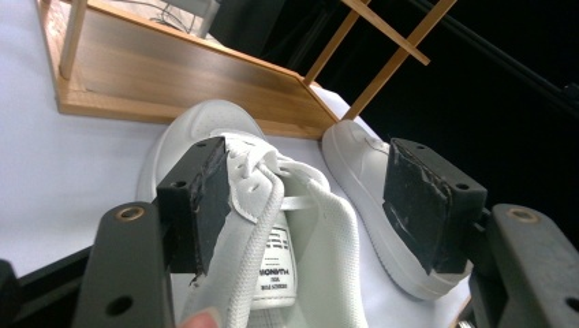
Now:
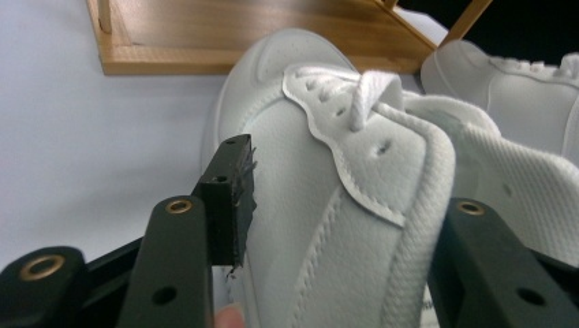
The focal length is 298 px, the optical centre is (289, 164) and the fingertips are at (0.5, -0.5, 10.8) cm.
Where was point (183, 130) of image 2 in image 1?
[124, 165]
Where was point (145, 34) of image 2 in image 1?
[98, 83]
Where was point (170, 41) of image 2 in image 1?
[119, 92]
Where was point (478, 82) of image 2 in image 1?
[357, 153]
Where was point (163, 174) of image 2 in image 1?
[103, 198]
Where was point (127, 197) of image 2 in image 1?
[72, 213]
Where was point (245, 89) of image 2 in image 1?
[180, 142]
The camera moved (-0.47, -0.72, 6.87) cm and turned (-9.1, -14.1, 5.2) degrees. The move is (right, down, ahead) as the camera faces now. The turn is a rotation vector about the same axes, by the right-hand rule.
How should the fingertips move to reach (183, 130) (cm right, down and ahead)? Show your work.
Match in image 1: (124, 165)
Lens distortion: small, but the point shifts too little to triangulate reliably
Depth by eye ≈ 18.3 cm
Right of the camera = (x - centre x) * depth / focal length = (183 - 289) * 18.3 / 298 = -6.5 cm
Down from the camera = (y - centre y) * depth / focal length = (130 - 164) * 18.3 / 298 = -2.1 cm
Offset = (right, down, depth) - fingertips = (-6.5, -2.1, 18.3) - (0.5, -0.5, 10.8) = (-7.0, -1.6, 7.5) cm
Between the fingers? no
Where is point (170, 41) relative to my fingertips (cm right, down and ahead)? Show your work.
Match in image 1: (119, 92)
Lens distortion: small
With the camera's turn undone = (119, 92) rotated by (9.1, 14.1, -5.2) degrees = (193, 62)
Parallax in x = 193 - 170 = 23 px
Pixels from centre = 193 - 289 = -96 px
Depth = (focal length * move right - pixels from centre * move ahead) / parallax = (298 * (-0.47) - (-96) * 6.87) / 23 = (-140.06 - (-659.52)) / 23 = 519.46 / 23 = 22.6 cm
Right of the camera ≈ -9.2 cm
Down from the camera ≈ -9.4 cm
Offset = (right, down, depth) - fingertips = (-9.2, -9.4, 22.6) - (0.5, -0.5, 10.8) = (-9.7, -8.9, 11.8) cm
Between the fingers? no
